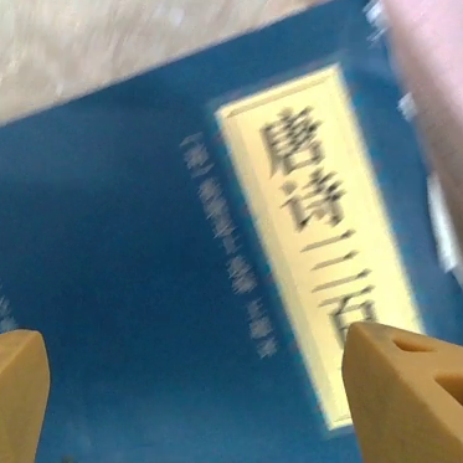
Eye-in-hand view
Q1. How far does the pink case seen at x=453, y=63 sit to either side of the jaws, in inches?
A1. That's 3.2 in to the right.

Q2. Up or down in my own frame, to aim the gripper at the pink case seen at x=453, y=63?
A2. The gripper should go up.

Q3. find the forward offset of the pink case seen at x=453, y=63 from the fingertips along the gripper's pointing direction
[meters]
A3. Roughly 0.084 m.

